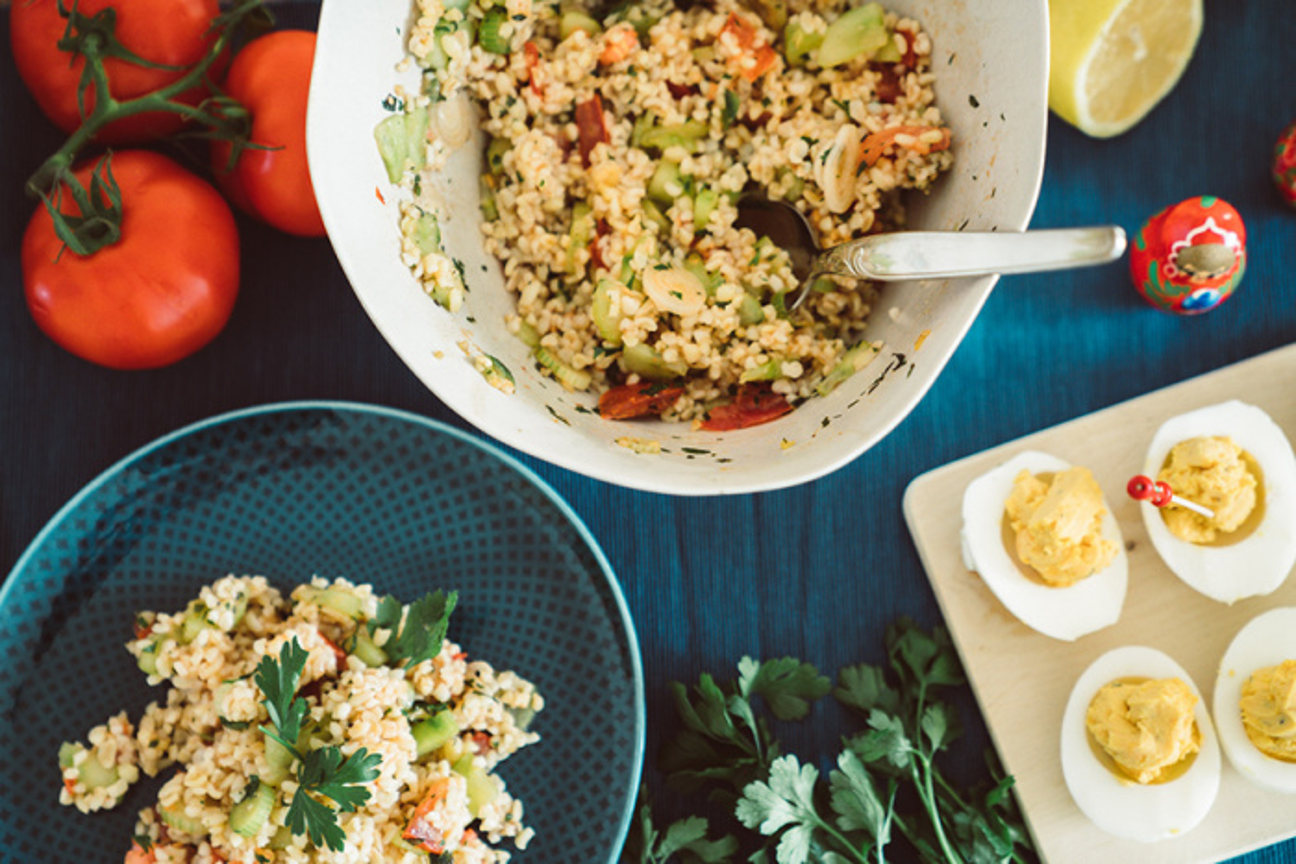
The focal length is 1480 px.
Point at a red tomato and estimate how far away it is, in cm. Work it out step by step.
Location: (137, 269)
Opposite edges: (49, 335), (226, 204)
Span in pixels = √((226 − 49)² + (335 − 204)²) = 220 px
Physical span ≈ 6.6 cm
Distance = focal length × physical span / span in pixels = 1480 × 6.6 / 220 = 44.4 cm
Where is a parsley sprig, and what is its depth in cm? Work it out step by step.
Location: (315, 761)
Opposite edges: (271, 655), (345, 848)
Span in pixels = √((345 − 271)² + (848 − 655)²) = 207 px
Physical span ≈ 5.8 cm
Distance = focal length × physical span / span in pixels = 1480 × 5.8 / 207 = 41.5 cm
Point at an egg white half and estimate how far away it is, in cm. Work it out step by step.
Location: (1128, 794)
Opposite edges: (1104, 655), (1161, 839)
Span in pixels = √((1161 − 1104)² + (839 − 655)²) = 193 px
Physical span ≈ 6.1 cm
Distance = focal length × physical span / span in pixels = 1480 × 6.1 / 193 = 46.8 cm
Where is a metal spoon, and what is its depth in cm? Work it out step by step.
Location: (924, 248)
Opposite edges: (735, 222), (1121, 252)
Span in pixels = √((1121 − 735)² + (252 − 222)²) = 387 px
Physical span ≈ 9.6 cm
Distance = focal length × physical span / span in pixels = 1480 × 9.6 / 387 = 36.7 cm
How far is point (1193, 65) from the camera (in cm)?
50.3
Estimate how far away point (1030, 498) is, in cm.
47.5
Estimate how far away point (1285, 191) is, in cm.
49.5
